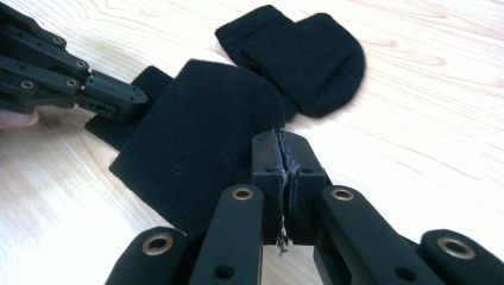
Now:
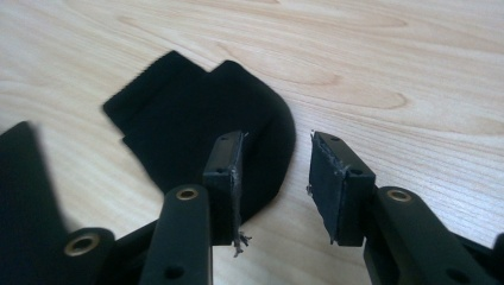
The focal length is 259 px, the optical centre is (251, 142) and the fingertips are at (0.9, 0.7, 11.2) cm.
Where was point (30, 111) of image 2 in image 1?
[142, 31]
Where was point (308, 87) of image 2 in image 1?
[371, 45]
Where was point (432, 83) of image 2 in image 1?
[463, 54]
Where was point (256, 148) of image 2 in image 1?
[337, 70]
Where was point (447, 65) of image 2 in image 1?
[475, 45]
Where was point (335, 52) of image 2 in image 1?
[393, 27]
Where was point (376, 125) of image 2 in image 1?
[420, 73]
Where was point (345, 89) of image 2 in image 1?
[399, 50]
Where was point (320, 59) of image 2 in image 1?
[381, 30]
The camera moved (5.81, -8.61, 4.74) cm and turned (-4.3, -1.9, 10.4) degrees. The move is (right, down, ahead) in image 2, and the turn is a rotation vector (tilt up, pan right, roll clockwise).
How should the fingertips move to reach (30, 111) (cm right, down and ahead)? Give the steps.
Same point in image 1: (142, 31)
Lens distortion: small
With the camera's turn undone = (142, 31) rotated by (4.3, 1.9, -10.4) degrees = (128, 31)
Shift in x = 128 - 30 = 98 px
Pixels from centre = 128 - 251 = -123 px
Depth = (focal length * move right - pixels from centre * move ahead) / shift = (259 * 5.81 - (-123) * 4.74) / 98 = (1504.79 - (-583.02)) / 98 = 2087.81 / 98 = 21.3 cm
Right of the camera ≈ -18.4 cm
Down from the camera ≈ -2.6 cm
From the fingertips = (right, down, depth) - fingertips = (-18.4, -2.6, 21.3) - (0.9, 0.7, 11.2) = (-19.3, -3.3, 10.1) cm
If I closed now, would that point be between the fingertips? no
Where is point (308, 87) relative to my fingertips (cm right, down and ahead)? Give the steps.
Same point in image 1: (371, 45)
Lens distortion: small
With the camera's turn undone = (371, 45) rotated by (4.3, 1.9, -10.4) degrees = (364, -2)
Shift in y = -2 - 87 = -89 px
Pixels from centre = -2 - 142 = -144 px
Depth = (focal length * move down - pixels from centre * move ahead) / shift = (259 * (-8.61) - (-144) * 4.74) / (-89) = (-2229.99 - (-682.56)) / (-89) = -1547.43 / (-89) = 17.4 cm
Right of the camera = (x - centre x) * depth / focal length = (308 - 251) * 17.4 / 259 = 3.8 cm
Down from the camera = (y - centre y) * depth / focal length = (87 - 142) * 17.4 / 259 = -3.7 cm
From the fingertips = (right, down, depth) - fingertips = (3.8, -3.7, 17.4) - (0.9, 0.7, 11.2) = (2.9, -4.4, 6.2) cm
If I closed now, would that point be between the fingertips? no
